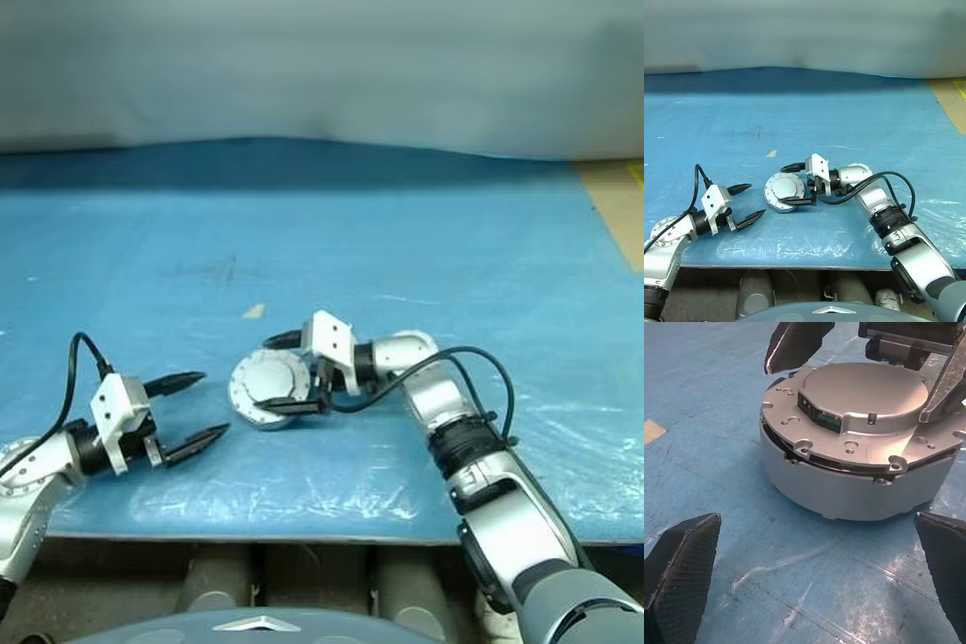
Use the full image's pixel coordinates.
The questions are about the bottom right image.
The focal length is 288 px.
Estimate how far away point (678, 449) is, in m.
0.181
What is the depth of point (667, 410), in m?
0.215
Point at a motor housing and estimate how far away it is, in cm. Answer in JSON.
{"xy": [859, 478], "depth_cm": 10.4}
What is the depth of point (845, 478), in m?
0.106
